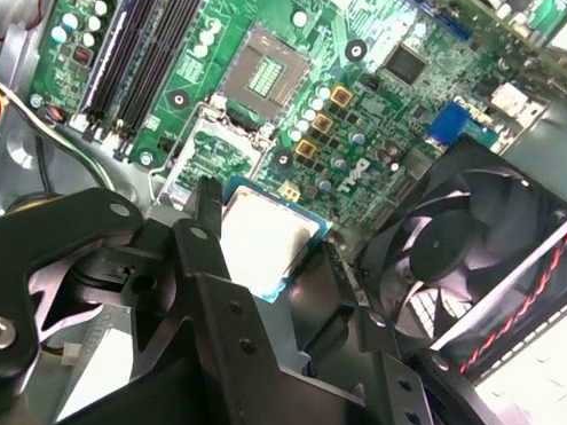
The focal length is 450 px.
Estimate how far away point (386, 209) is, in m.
0.311
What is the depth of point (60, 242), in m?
0.088
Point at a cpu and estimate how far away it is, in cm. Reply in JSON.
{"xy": [267, 234], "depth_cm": 14.9}
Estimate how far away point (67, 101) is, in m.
0.270
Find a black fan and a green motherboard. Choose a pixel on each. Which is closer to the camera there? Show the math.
Black fan: pixel (459, 254), depth ≈ 20.0 cm
Green motherboard: pixel (379, 94), depth ≈ 27.0 cm
Depths: 20.0 < 27.0
Answer: black fan
